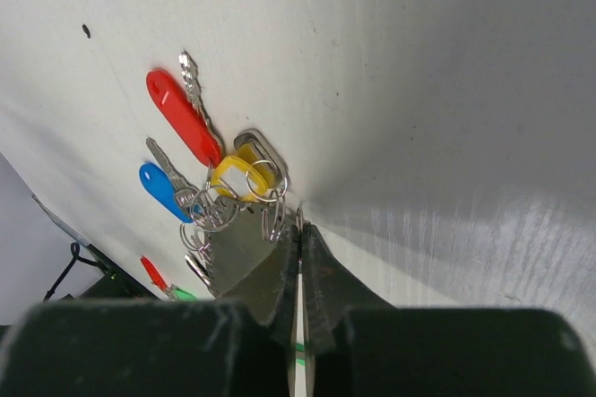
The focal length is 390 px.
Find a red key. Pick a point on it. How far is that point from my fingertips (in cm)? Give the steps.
Where the fingertips would meet: pixel (301, 231), depth ≈ 14.9 cm
Red key: pixel (168, 96), depth ≈ 16.4 cm
Ahead = object depth - fingertip depth = 16.4 - 14.9 = 1.5 cm
Right of the fingertips ≈ -5.7 cm
Down from the fingertips ≈ -5.6 cm
Distance = √(ahead² + right² + down²) = √(1.5² + (-5.7)² + (-5.6)²) = 8.1 cm
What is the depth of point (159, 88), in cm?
16.5
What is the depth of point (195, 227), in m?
0.245
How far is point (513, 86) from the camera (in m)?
0.081
